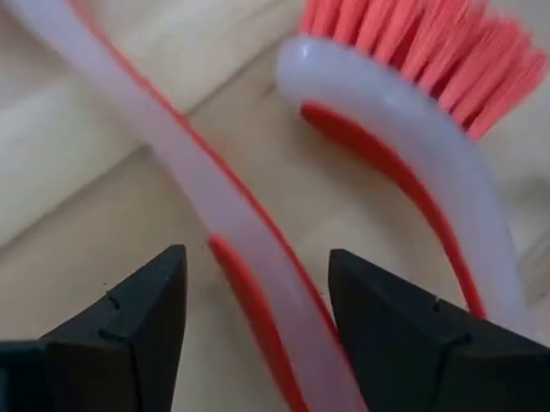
(1) Would lining up on the red dish brush seen at column 396, row 110 mean heading right?
Solution: Yes.
(2) Estimate how far from the lens the red dish brush seen at column 396, row 110 is. Use centimetres. Roughly is fine. Tell me briefly.
Solution: I'd say 11cm.
